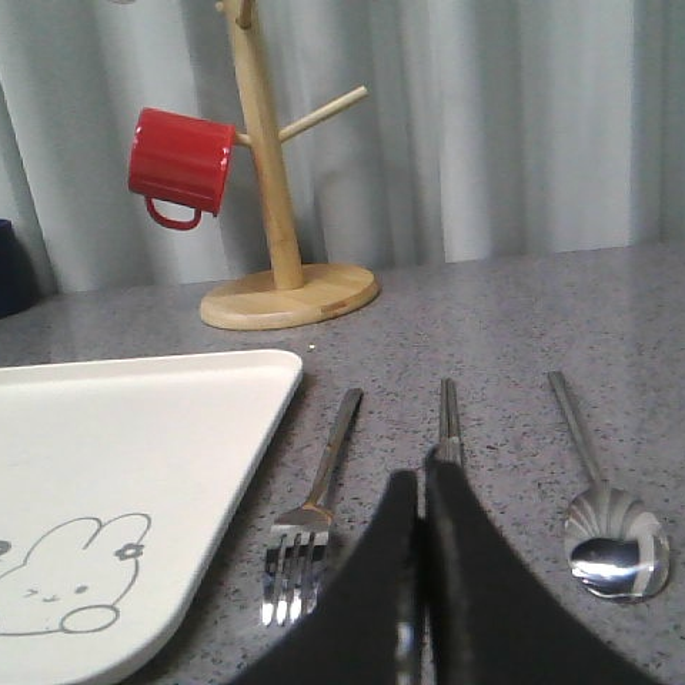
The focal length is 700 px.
(1) If the four-tined fork at (311, 517) and the oval-bowled spoon at (611, 540) were both pushed leftward across the camera's view, which of the four-tined fork at (311, 517) or the oval-bowled spoon at (611, 540) would be in the lead?
A) the oval-bowled spoon B) the four-tined fork
Solution: B
(2) After a left-right flip of the picture, where would the oval-bowled spoon at (611, 540) sit relative to the four-tined fork at (311, 517): right or left?
A) left B) right
Solution: A
